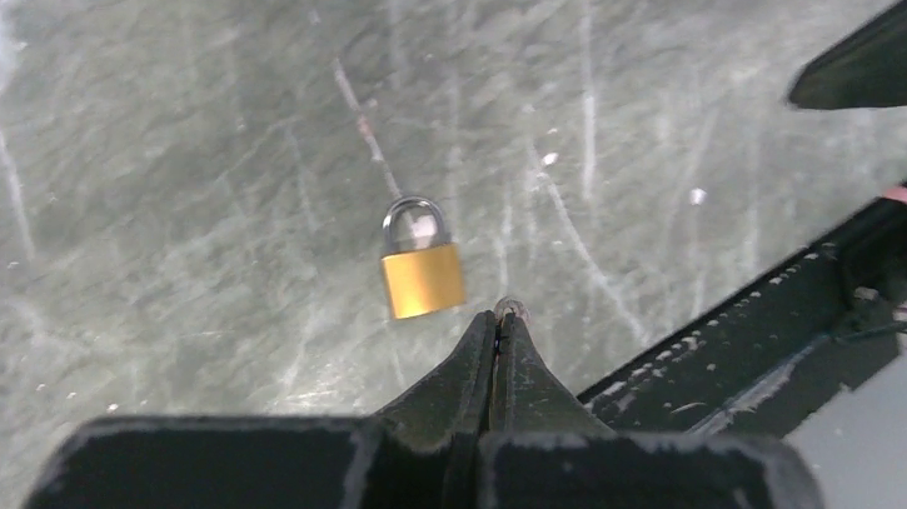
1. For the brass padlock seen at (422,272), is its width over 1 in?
yes
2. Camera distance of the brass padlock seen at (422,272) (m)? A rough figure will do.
0.26
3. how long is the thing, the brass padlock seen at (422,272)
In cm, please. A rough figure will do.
6
